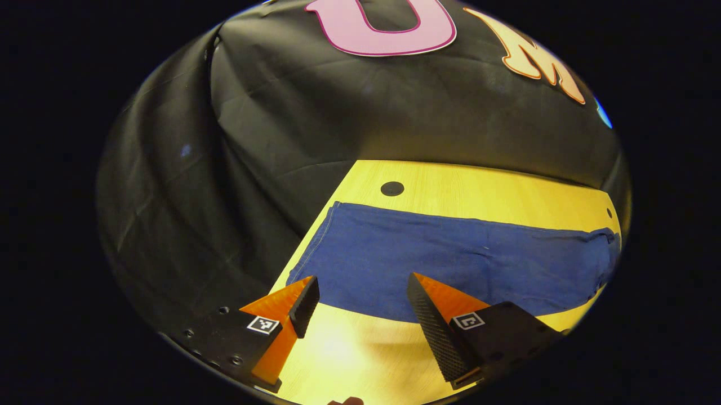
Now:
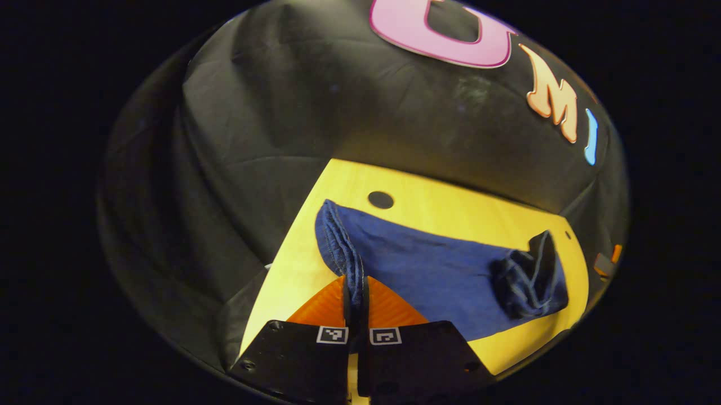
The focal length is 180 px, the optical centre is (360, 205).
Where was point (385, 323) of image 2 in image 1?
on the gripper
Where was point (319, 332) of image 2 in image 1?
on the gripper
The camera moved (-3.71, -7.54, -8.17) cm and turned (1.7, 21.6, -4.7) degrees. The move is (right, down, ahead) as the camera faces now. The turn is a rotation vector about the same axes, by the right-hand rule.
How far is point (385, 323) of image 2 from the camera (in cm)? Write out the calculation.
In image 1: it moves with the camera, so can't triangulate
Estimated depth: about 7.2 cm
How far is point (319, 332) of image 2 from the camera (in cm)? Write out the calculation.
In image 1: it moves with the camera, so can't triangulate
Estimated depth: about 5.8 cm
